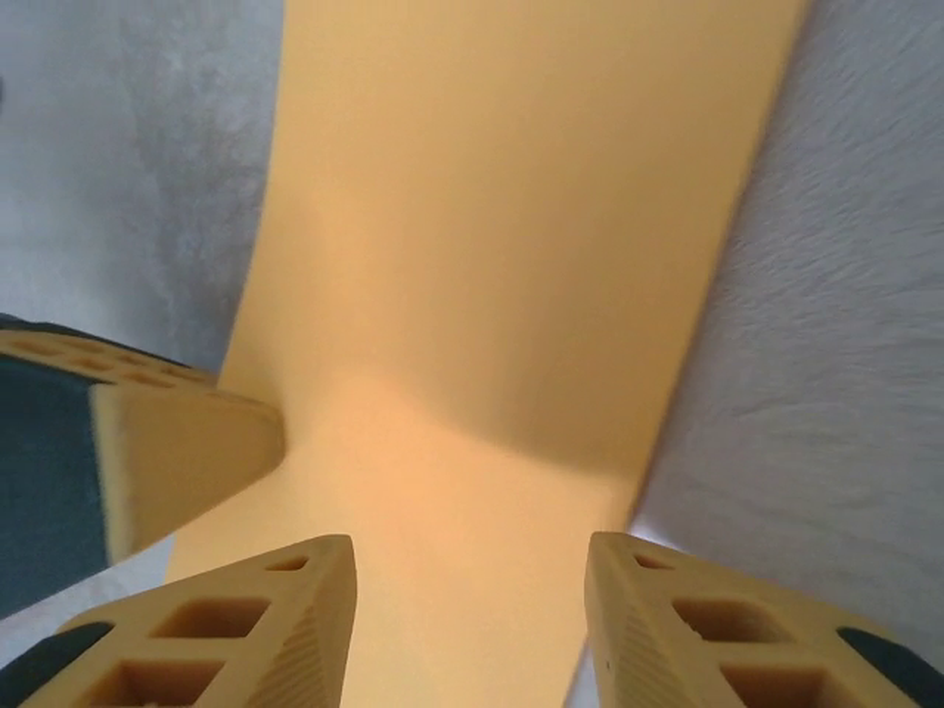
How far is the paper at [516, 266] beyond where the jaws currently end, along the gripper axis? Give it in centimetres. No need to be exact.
3

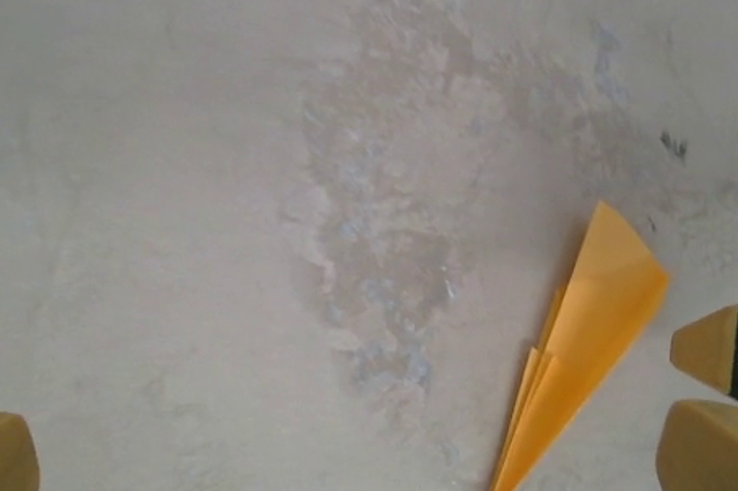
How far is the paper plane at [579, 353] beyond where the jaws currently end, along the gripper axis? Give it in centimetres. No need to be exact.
21

